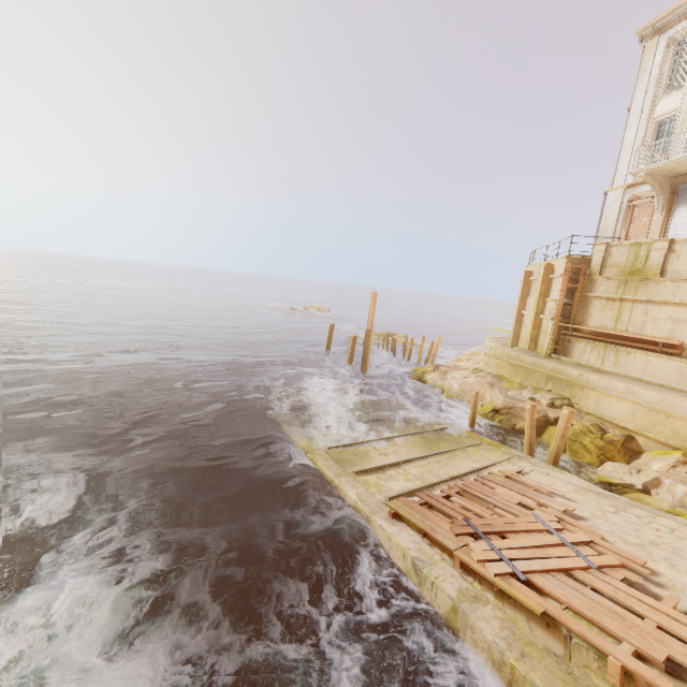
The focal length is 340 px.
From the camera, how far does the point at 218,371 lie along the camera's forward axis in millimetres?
22031

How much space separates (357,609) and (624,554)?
530 cm

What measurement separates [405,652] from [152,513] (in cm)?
686

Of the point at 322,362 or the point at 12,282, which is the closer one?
the point at 322,362

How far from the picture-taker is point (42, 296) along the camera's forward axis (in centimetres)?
4778

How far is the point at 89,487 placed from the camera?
966 centimetres

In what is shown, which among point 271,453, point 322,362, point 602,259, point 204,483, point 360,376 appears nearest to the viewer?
point 204,483

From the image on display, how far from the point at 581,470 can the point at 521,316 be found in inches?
483

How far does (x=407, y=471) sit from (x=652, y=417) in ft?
30.2

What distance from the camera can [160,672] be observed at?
5.37m

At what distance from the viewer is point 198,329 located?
118 feet

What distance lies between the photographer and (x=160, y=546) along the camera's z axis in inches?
309

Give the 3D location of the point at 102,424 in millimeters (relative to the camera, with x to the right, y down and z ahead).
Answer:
(-9542, 3209, 13602)

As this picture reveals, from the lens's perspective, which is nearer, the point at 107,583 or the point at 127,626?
the point at 127,626

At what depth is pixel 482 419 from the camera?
16.0 metres

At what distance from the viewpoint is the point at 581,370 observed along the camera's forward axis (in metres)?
14.8

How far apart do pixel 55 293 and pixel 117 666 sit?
63.9m

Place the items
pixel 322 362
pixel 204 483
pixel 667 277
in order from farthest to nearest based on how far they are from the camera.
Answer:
pixel 322 362, pixel 667 277, pixel 204 483

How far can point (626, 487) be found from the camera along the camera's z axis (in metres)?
11.1

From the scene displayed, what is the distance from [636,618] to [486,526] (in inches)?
103

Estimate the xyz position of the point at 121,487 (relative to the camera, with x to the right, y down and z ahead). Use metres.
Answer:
(-6.40, 4.17, 9.91)

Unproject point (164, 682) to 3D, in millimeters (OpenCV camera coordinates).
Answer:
(-2726, 5165, 5238)

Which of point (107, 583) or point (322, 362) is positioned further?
point (322, 362)
